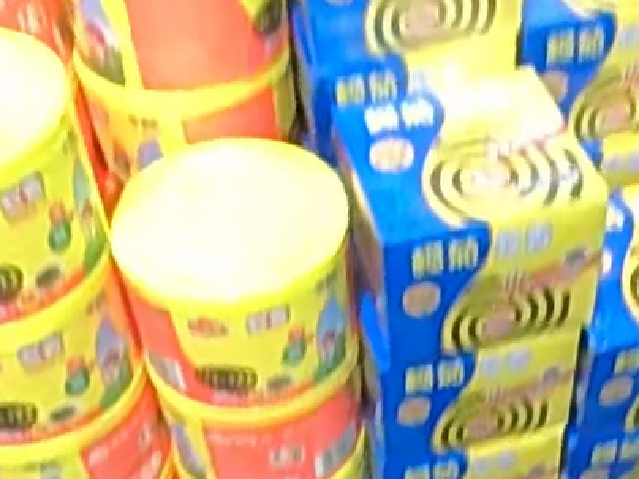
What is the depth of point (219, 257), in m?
0.63
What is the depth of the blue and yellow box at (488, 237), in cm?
67.9
